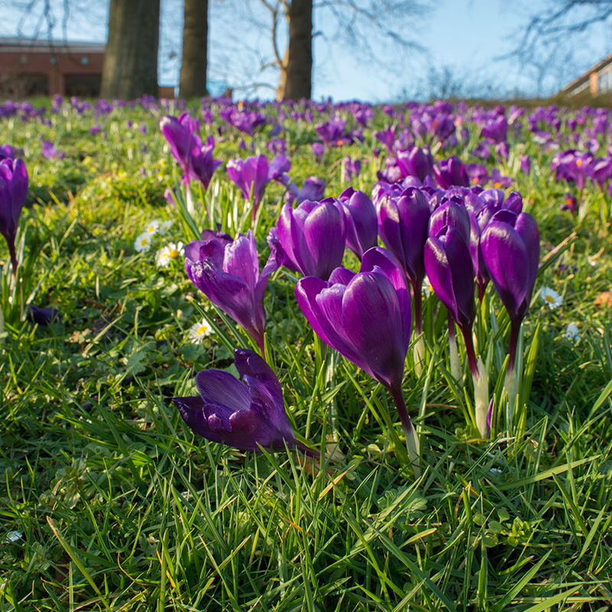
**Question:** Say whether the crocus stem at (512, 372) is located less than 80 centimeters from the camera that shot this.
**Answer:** yes

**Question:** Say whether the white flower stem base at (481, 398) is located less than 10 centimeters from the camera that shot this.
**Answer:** no

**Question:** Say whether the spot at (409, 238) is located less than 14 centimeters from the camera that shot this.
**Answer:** no

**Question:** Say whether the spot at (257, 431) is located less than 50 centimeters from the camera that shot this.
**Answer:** yes

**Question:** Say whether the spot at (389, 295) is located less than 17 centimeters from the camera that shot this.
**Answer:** no

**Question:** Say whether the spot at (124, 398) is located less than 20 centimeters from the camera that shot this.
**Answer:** no

